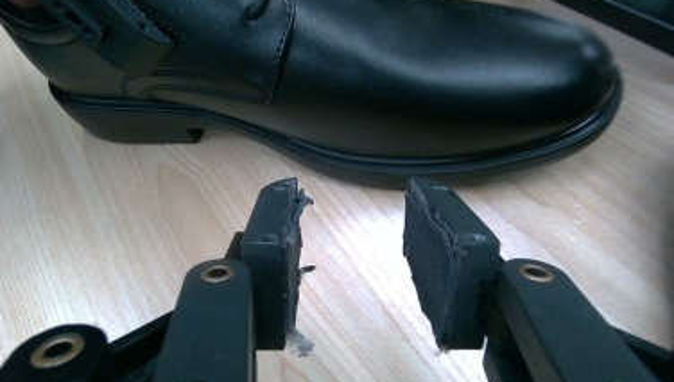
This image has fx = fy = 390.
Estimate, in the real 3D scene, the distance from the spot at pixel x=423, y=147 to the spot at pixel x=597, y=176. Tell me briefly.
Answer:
Around 3.1 inches.
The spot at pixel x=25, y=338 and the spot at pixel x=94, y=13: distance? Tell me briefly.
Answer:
Around 6.1 inches.
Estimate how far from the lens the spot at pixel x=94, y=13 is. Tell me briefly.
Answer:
5.4 inches.
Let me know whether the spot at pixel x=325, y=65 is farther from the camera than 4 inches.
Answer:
Yes
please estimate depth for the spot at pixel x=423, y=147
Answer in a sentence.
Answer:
I'd say 6.5 inches.
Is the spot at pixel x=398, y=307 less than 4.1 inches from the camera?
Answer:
No
